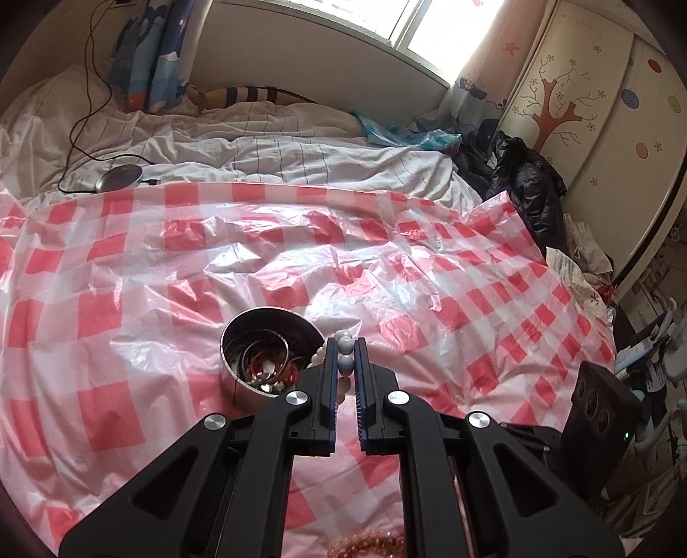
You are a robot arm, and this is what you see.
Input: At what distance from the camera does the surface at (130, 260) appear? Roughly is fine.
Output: It's 9 inches away.
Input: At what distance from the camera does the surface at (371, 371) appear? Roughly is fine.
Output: It's 4 inches away.
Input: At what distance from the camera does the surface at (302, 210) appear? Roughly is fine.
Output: It's 17 inches away.
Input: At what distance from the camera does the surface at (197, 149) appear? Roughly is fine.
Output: It's 19 inches away.
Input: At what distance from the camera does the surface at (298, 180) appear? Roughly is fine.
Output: It's 22 inches away.
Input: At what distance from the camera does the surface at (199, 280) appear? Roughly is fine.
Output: It's 11 inches away.
